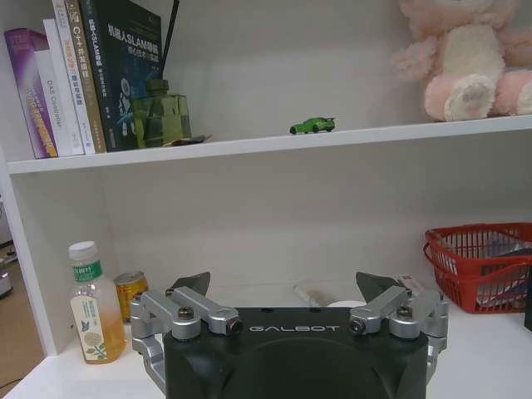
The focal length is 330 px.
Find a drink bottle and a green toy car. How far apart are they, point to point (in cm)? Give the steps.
Drink bottle: pixel (93, 303), depth ~ 52.5 cm
Green toy car: pixel (312, 125), depth ~ 53.4 cm
Difference in the image plane ~ 45.7 cm
Depth difference = 53.4 - 52.5 = 0.9 cm
Total distance = sqrt(difference in the image plane**2 + depth difference**2) = sqrt(45.7**2 + 0.9**2) = 45.7 cm
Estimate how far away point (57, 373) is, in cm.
53.5
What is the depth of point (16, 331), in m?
2.106
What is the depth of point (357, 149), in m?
0.698
